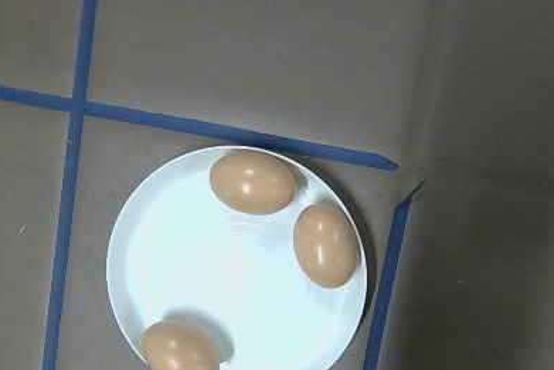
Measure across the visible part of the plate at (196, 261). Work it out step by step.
Actual span: about 18.2 cm
Edge pixels: (129, 199), (344, 347)
Span in the image = sqrt((344 - 129)^2 + (347 - 199)^2) = 261 px
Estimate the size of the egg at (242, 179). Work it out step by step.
Actual span: about 5.8 cm
Edge pixels: (210, 171), (294, 192)
Span in the image = sqrt((294 - 210)^2 + (192 - 171)^2) = 87 px
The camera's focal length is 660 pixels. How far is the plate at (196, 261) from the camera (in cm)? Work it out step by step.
Distance from the camera = focal length * actual span / span in the image = 660 * 18.2 / 261 = 46.0 cm
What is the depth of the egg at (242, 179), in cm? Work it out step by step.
Distance from the camera = focal length * actual span / span in the image = 660 * 5.8 / 87 = 44.0 cm
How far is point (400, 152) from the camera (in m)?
0.45
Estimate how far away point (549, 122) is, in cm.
44.6
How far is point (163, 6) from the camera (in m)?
0.45
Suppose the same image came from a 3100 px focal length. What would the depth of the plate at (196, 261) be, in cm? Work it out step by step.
Distance from the camera = focal length * actual span / span in the image = 3100 * 18.2 / 261 = 216.2 cm
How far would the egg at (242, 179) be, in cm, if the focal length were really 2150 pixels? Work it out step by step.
Distance from the camera = focal length * actual span / span in the image = 2150 * 5.8 / 87 = 143.3 cm
